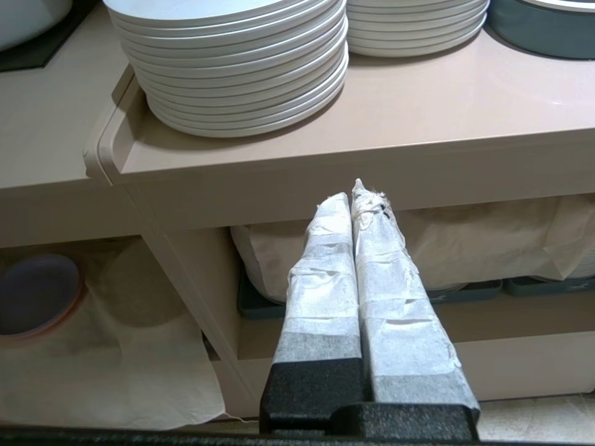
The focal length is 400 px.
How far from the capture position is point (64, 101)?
531 mm

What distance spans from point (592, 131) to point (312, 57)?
290mm

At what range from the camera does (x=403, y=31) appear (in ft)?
1.548

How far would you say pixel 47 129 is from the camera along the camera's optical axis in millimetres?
490

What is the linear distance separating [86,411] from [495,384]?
89.8 centimetres

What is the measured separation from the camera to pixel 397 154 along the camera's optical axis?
398 mm

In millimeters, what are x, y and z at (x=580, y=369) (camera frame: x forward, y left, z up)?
(887, -666, -345)

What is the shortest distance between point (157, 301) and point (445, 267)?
1.847 feet

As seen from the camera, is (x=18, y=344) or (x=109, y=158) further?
(x=18, y=344)

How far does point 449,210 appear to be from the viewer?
65.0cm

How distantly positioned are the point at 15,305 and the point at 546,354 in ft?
3.668

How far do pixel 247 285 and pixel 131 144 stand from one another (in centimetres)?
47.3

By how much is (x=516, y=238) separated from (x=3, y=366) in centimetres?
98.9

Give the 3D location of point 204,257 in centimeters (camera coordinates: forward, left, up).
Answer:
(64.2, 14.6, -5.6)

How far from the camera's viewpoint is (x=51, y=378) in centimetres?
78.7

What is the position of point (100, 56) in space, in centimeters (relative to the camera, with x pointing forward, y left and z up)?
(61.3, 29.5, 25.2)

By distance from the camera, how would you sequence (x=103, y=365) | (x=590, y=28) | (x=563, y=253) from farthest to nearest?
(x=103, y=365), (x=563, y=253), (x=590, y=28)

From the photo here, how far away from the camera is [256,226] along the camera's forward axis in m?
0.667

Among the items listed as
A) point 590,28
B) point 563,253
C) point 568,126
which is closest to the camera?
point 568,126

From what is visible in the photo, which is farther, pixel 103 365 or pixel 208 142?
pixel 103 365

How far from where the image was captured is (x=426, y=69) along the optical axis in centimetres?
48.2

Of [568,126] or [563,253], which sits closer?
[568,126]

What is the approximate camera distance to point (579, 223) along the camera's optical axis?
2.067 ft
